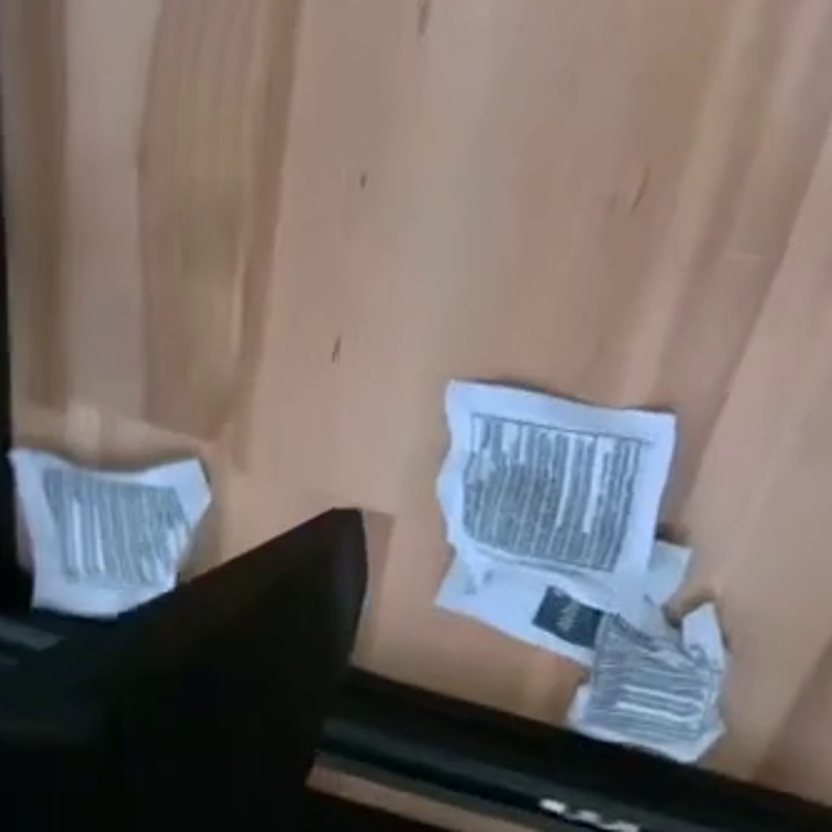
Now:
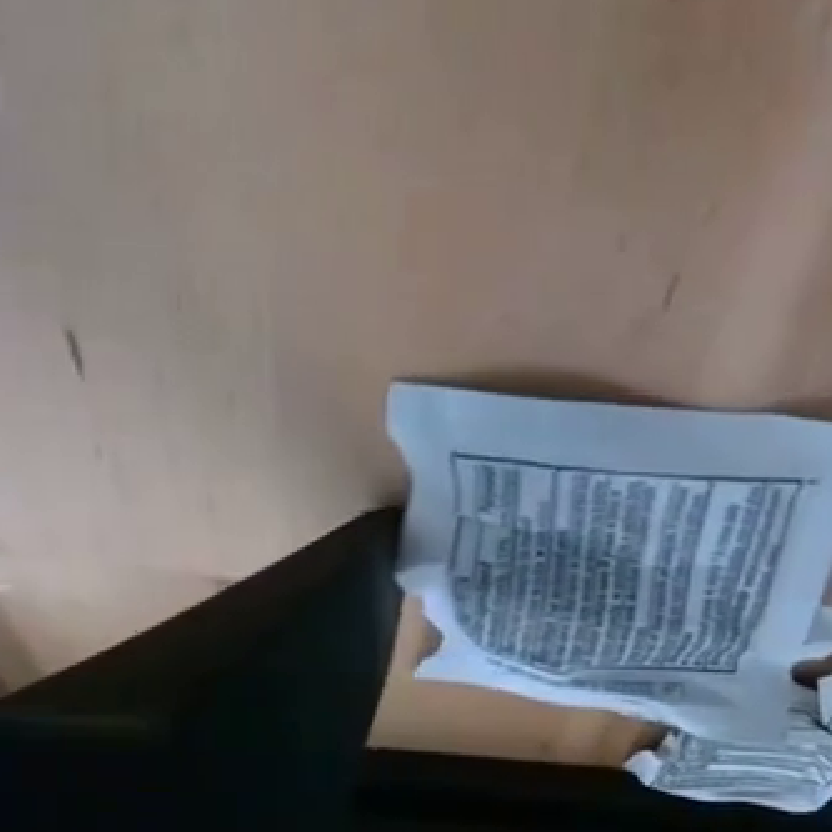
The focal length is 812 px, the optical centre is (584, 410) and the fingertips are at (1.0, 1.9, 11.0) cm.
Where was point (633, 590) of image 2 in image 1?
[556, 504]
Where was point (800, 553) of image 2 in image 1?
[644, 487]
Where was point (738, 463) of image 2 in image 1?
[609, 428]
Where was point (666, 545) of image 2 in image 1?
[574, 475]
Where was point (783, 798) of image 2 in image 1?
[670, 741]
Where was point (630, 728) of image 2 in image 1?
[572, 673]
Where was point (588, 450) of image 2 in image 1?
[537, 416]
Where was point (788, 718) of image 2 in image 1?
[659, 639]
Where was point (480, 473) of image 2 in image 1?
[484, 426]
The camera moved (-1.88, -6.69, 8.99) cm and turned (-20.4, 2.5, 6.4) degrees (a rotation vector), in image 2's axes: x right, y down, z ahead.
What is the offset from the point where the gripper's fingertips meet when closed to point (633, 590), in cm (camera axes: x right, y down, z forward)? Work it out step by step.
Same point in image 1: (556, 504)
Lens distortion: small
With the camera's turn undone = (556, 504) rotated by (20.4, -2.5, -6.4) degrees = (513, 216)
Disparity in y = 216 - 590 = -374 px
Pixels from centre = 216 - 410 = -194 px
Depth = (focal length * move down - pixels from centre * move ahead) / disparity = (812 * (-6.69) - (-194) * 8.99) / (-374) = (-5432.28 - (-1744.06)) / (-374) = -3688.22 / (-374) = 9.9 cm
Right of the camera = (x - centre x) * depth / focal length = (633 - 584) * 9.9 / 812 = 0.6 cm
Down from the camera = (y - centre y) * depth / focal length = (590 - 410) * 9.9 / 812 = 2.2 cm
From the fingertips = (right, down, depth) - fingertips = (0.6, 2.2, 9.9) - (1.0, 1.9, 11.0) = (-0.4, 0.3, -1.1) cm
If I closed now, would that point be between the fingertips? yes
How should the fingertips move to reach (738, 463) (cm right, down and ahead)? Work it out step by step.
Same point in image 1: (609, 428)
Lens distortion: small
With the camera's turn undone = (609, 428) rotated by (20.4, -2.5, -6.4) degrees = (559, 128)
Disparity in y = 128 - 463 = -335 px
Pixels from centre = 128 - 410 = -282 px
Depth = (focal length * move down - pixels from centre * move ahead) / disparity = (812 * (-6.69) - (-282) * 8.99) / (-335) = (-5432.28 - (-2535.18)) / (-335) = -2897.1 / (-335) = 8.6 cm
Right of the camera = (x - centre x) * depth / focal length = (738 - 584) * 8.6 / 812 = 1.6 cm
Down from the camera = (y - centre y) * depth / focal length = (463 - 410) * 8.6 / 812 = 0.6 cm
From the fingertips = (right, down, depth) - fingertips = (1.6, 0.6, 8.6) - (1.0, 1.9, 11.0) = (0.6, -1.3, -2.4) cm
If I closed now, would that point be between the fingertips? no
